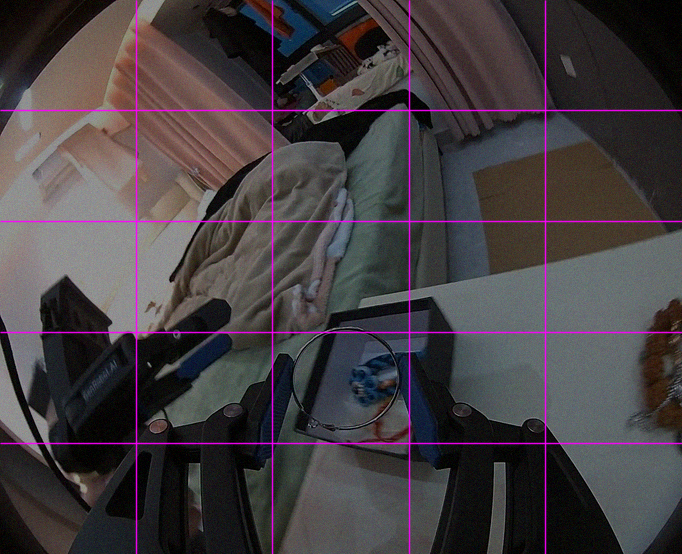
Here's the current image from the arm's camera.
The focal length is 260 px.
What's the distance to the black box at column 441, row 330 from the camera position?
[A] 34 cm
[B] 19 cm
B

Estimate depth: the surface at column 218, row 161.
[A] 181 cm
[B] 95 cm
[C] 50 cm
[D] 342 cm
A

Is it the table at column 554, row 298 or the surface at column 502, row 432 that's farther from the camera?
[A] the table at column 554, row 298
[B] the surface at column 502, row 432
A

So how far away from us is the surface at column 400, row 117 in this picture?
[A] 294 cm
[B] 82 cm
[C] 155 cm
B

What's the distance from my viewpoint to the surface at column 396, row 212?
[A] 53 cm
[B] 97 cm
A

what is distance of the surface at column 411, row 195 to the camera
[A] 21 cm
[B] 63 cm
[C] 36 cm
B

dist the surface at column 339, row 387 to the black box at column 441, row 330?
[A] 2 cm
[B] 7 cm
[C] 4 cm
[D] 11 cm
D

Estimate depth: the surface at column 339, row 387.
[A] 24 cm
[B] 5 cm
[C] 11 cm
A

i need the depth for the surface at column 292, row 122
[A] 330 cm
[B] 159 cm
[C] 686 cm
B

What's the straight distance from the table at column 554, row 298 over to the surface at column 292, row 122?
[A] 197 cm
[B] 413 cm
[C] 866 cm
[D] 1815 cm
A

